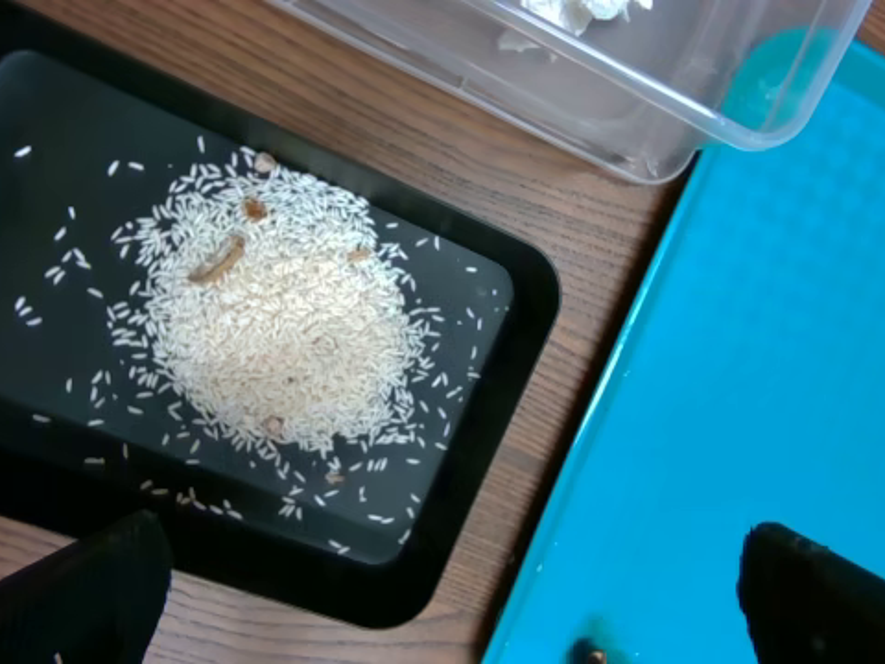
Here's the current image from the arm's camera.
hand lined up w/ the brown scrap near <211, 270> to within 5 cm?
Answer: no
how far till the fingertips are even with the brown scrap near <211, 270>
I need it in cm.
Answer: 18.5
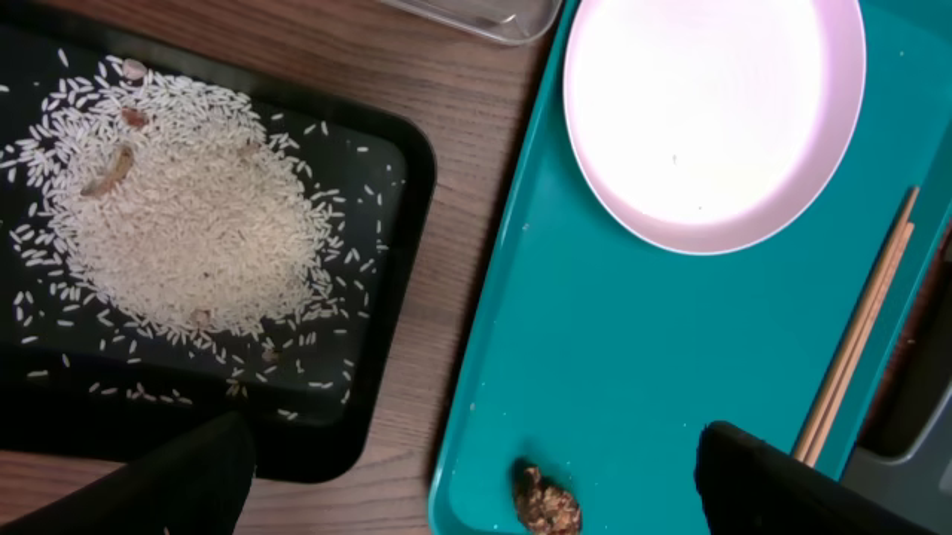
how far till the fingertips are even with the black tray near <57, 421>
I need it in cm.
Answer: 10.9
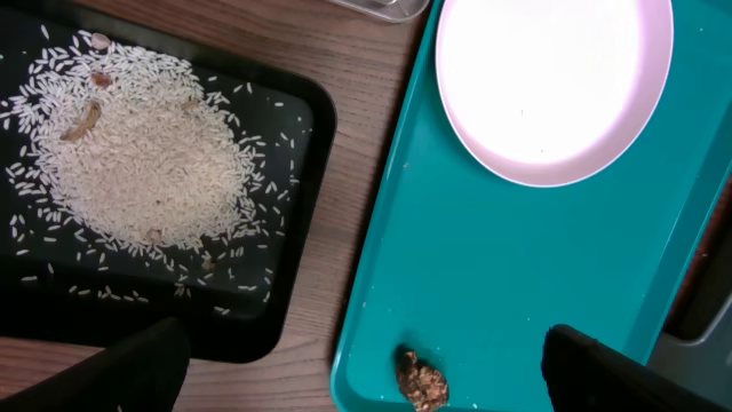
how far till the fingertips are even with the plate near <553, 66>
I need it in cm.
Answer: 22.6
